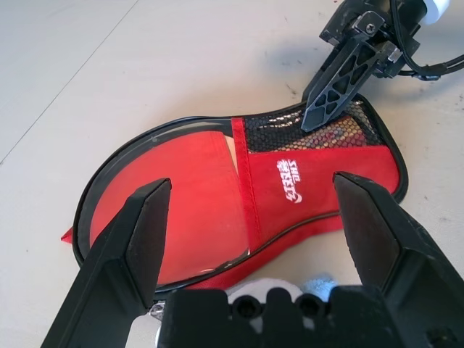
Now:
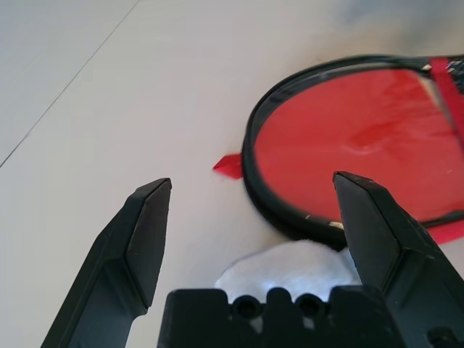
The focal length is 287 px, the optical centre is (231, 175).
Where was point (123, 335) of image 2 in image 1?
on the gripper
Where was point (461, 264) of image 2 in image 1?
hidden
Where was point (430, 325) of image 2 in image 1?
on the gripper
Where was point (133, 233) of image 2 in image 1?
on the gripper
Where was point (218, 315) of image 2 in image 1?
on the gripper
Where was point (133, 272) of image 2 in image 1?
on the gripper
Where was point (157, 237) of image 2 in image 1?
on the gripper
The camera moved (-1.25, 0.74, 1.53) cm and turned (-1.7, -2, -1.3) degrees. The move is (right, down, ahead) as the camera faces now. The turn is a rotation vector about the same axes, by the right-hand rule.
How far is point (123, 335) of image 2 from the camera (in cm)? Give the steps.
Same point in image 1: it moves with the camera, so can't triangulate
Depth by eye ~ 8.2 cm
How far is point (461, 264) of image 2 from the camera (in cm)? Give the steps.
Same point in image 1: hidden, so can't triangulate
Depth by eye ~ 17.3 cm
